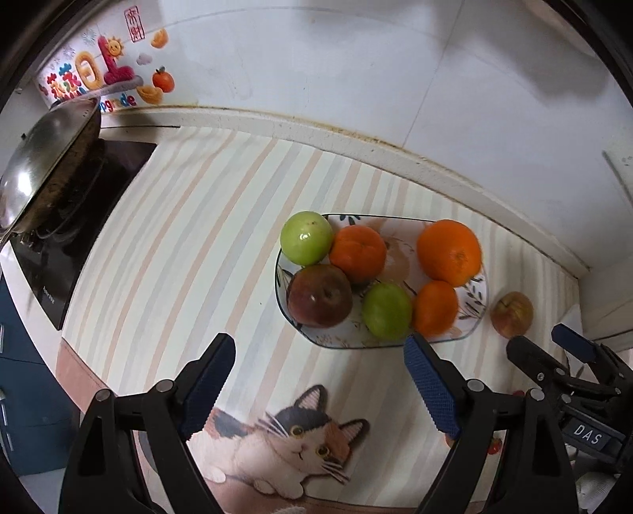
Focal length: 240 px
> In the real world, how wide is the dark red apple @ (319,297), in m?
0.062 m
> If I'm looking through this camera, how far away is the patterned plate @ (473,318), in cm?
26.0 cm
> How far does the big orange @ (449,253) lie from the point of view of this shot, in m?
0.232 m
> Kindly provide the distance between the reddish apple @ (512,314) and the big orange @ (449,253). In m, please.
0.136 m
